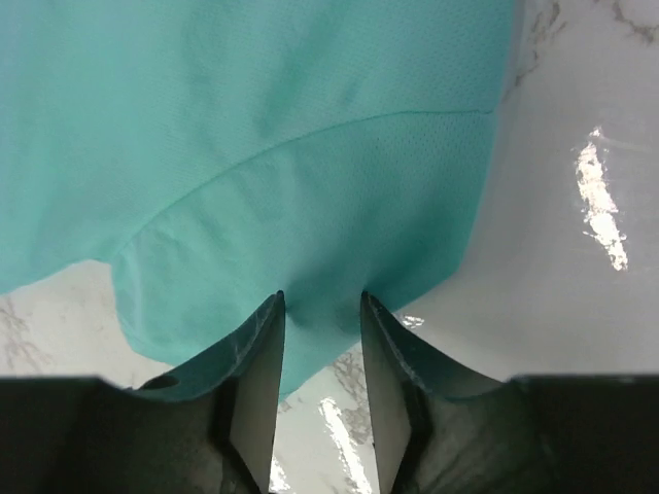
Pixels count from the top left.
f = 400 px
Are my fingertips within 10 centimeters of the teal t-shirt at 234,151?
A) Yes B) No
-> A) Yes
